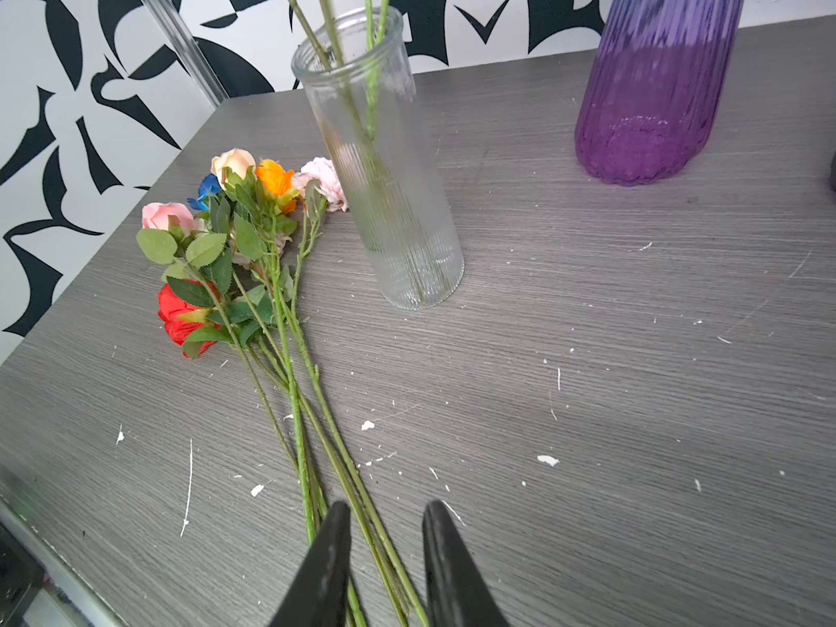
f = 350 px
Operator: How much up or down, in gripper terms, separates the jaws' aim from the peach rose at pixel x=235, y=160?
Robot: up by 0.054 m
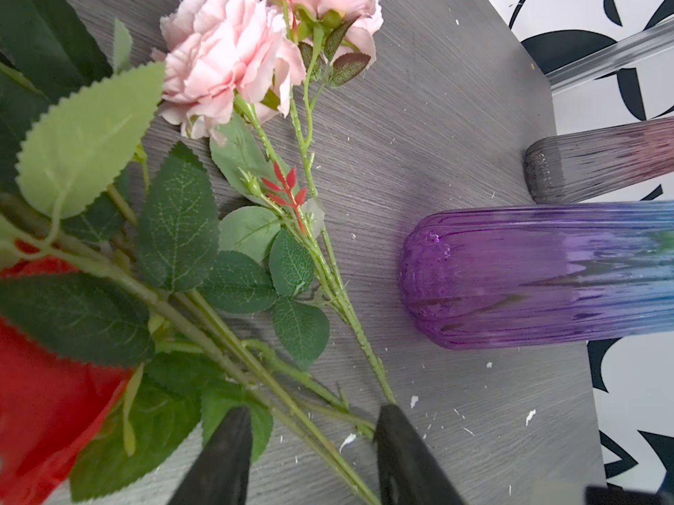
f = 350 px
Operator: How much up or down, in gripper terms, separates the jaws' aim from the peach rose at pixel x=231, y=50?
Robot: up by 0.085 m
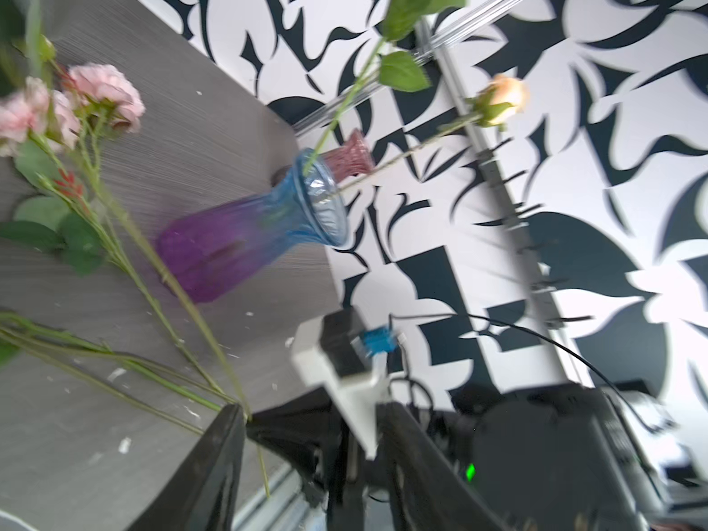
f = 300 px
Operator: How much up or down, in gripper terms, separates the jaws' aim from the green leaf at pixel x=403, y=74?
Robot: up by 0.097 m
